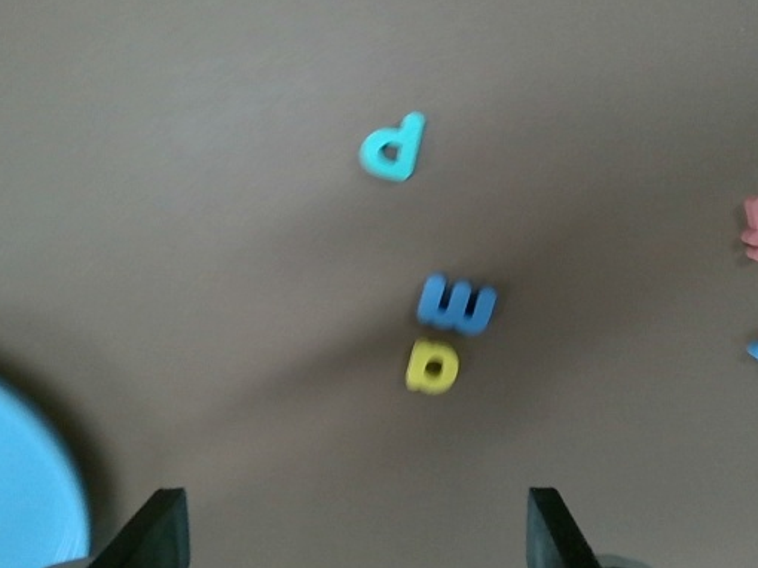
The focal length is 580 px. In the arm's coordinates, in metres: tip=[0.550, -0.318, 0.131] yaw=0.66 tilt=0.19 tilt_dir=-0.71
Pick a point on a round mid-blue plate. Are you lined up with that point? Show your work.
Round mid-blue plate: at (2, 515)
Spot straight below the gripper: (364, 330)
Offset right in the picture ≈ -0.196 m
Offset up in the picture ≈ -0.093 m
Picture right, in the arm's axes = (cos(yaw), sin(yaw)) = (cos(0.66), sin(0.66)) = (0.790, 0.613)
Picture up, in the arm's axes = (-sin(yaw), cos(yaw)) = (-0.613, 0.790)
Move = offset right * picture right + offset up * picture up = -0.196 * (0.790, 0.613) + (-0.093) * (-0.613, 0.790) = (-0.098, -0.194) m
Goal = tip + move = (0.550, -0.318) + (-0.098, -0.194) = (0.452, -0.512) m
Distance to move = sqrt((-0.098)^2 + (-0.194)^2) = 0.217 m
Lined up (within 0.02 m)? 0.217 >= 0.02, so no
